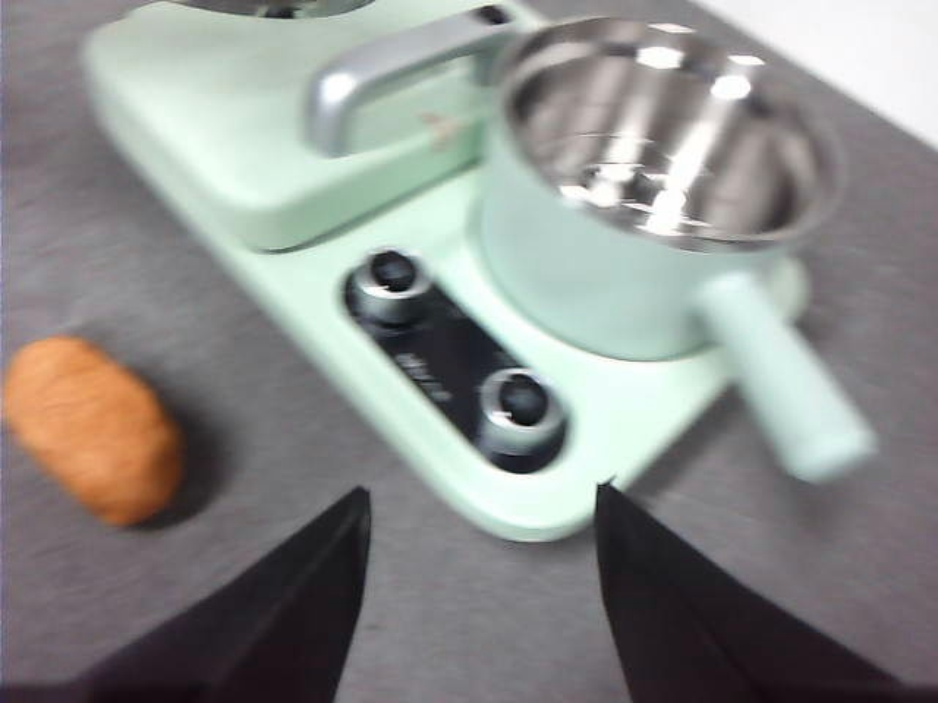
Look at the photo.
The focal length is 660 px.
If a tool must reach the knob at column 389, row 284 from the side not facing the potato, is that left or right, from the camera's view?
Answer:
Right.
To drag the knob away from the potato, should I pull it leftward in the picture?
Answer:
No.
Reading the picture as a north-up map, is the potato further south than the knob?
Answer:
Yes.
